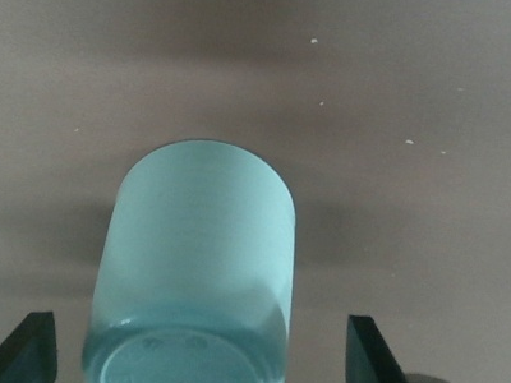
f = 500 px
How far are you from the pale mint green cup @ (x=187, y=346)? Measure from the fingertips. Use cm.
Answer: 4.0 centimetres
